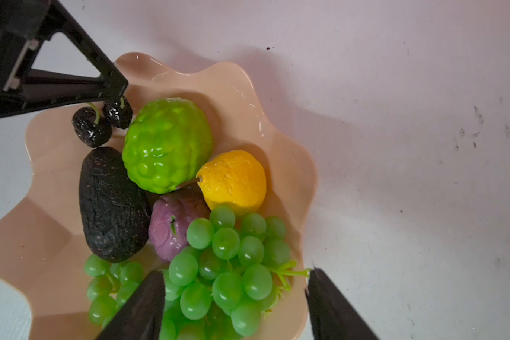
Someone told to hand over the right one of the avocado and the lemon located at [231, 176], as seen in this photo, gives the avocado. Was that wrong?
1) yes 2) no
1) yes
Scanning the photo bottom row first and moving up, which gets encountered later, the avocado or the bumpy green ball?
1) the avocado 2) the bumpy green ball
2) the bumpy green ball
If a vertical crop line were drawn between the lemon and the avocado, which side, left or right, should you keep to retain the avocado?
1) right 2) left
2) left
